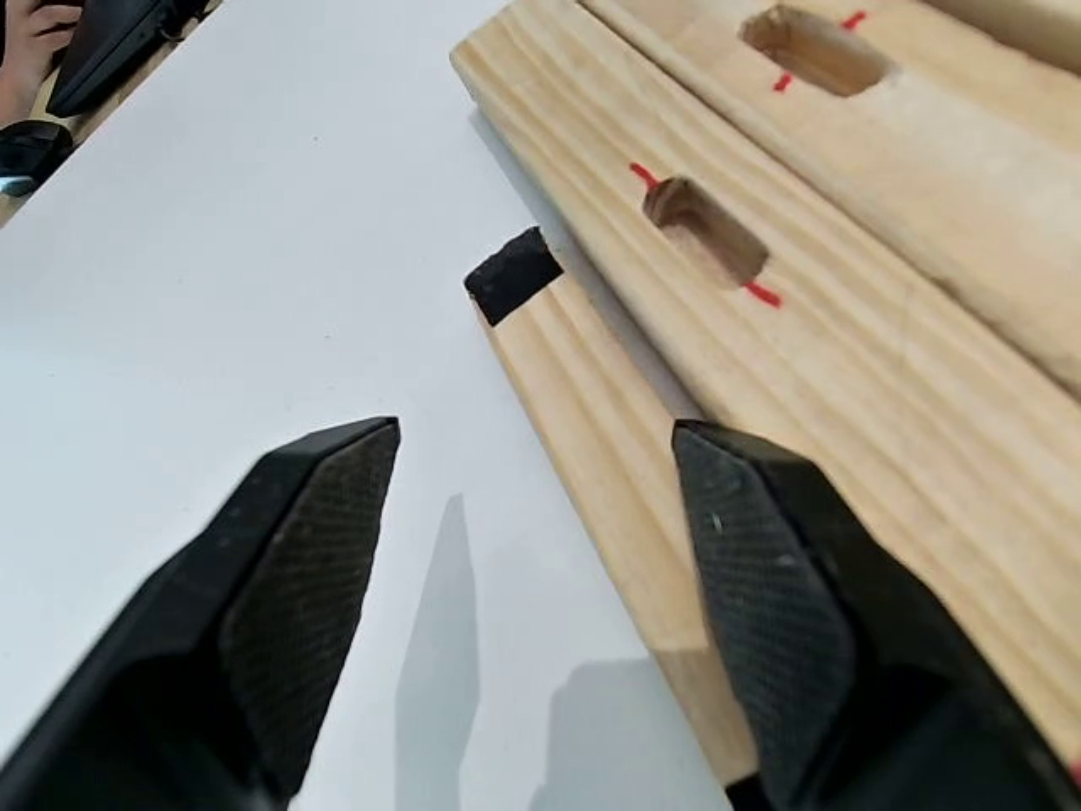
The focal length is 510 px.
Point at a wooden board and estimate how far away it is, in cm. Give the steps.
Position in the image: (936, 429)
Opposite edges: (742, 428), (904, 262)
Span in the image = √((904 − 742)² + (428 − 262)²) = 232 px
Physical span ≈ 3.9 cm
Depth = focal length × physical span / span in the image = 510 × 3.9 / 232 = 8.6 cm
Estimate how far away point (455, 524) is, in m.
0.13
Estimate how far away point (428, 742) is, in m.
0.11
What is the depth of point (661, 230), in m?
0.11
